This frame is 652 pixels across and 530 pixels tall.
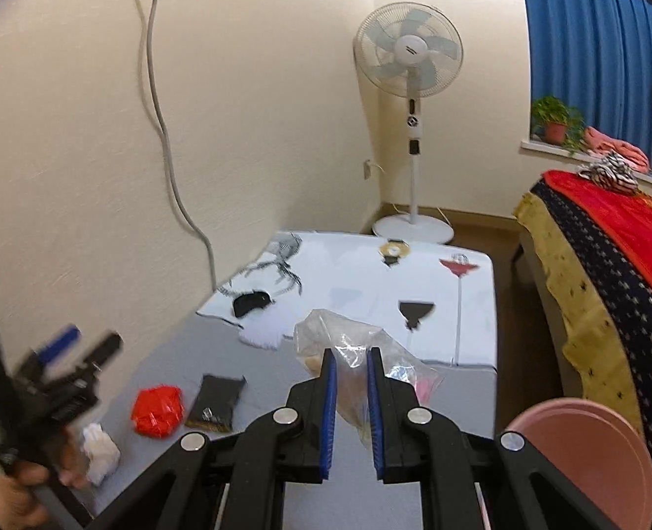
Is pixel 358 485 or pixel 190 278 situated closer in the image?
pixel 358 485

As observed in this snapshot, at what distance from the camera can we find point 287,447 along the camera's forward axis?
0.066 metres

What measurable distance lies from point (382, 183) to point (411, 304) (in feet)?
4.147

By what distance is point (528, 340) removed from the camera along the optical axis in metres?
0.795

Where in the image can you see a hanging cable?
(165,137)

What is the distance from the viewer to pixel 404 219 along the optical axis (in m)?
1.501

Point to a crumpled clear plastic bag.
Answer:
(351, 337)

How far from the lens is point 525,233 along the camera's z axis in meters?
0.981

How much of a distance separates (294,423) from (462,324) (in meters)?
0.388

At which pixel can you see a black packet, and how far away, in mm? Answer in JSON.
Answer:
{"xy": [216, 401], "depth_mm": 325}

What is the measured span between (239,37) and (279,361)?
599 mm

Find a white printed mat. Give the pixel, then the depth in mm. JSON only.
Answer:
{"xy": [376, 278], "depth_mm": 534}

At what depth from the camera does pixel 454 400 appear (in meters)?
0.293

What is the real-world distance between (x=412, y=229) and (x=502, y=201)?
551 millimetres

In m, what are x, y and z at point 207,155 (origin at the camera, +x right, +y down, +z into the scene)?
(-0.209, -0.193, 0.477)

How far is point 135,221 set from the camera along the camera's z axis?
1.205ft

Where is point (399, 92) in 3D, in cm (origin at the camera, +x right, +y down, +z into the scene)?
(29.8, -74.6, 112.1)

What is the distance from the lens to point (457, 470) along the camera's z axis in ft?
0.164

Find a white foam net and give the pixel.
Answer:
[268,330]

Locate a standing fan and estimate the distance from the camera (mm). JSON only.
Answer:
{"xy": [413, 110], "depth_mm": 1162}

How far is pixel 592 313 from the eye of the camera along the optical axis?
0.382 m

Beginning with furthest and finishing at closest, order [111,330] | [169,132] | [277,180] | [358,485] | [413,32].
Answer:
[413,32], [277,180], [169,132], [111,330], [358,485]
